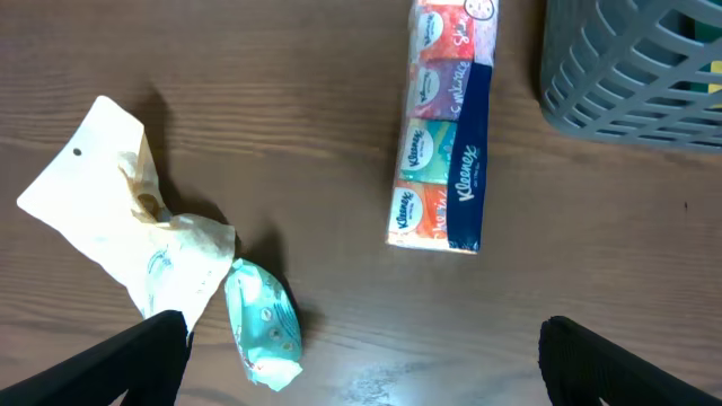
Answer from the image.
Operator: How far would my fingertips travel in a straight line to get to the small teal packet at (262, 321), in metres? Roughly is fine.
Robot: approx. 0.24 metres
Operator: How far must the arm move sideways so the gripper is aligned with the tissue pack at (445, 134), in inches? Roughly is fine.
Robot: 3 inches to the right
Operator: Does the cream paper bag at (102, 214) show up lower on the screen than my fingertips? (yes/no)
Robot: no
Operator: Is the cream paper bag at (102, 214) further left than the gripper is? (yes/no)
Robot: yes
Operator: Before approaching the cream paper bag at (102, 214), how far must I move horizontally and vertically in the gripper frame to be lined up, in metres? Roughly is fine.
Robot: 0.26 metres to the left / 0.10 metres down
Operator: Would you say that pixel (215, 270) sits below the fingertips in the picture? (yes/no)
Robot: no
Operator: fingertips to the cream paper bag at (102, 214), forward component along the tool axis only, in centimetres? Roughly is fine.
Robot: approx. 24 centimetres
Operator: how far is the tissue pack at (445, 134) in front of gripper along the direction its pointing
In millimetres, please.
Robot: approx. 221 millimetres
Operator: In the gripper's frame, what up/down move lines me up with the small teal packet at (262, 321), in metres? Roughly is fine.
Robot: 0.16 metres down
